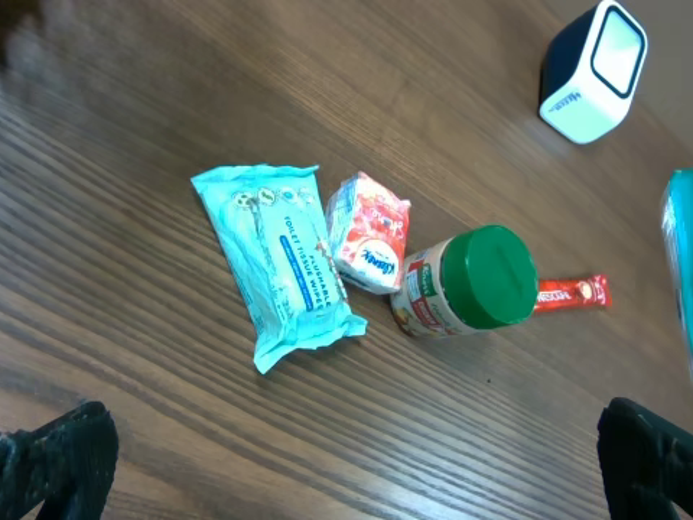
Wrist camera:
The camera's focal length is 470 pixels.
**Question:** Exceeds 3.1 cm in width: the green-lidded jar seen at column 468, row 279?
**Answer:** Yep.

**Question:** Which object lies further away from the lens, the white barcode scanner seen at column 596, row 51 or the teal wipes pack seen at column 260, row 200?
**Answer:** The white barcode scanner.

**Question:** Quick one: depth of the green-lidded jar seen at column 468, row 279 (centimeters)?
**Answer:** 28.3 cm.

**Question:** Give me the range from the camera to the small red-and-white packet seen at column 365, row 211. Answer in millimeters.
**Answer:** 318 mm.

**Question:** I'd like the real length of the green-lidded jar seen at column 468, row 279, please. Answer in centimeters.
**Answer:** 10.1 cm.

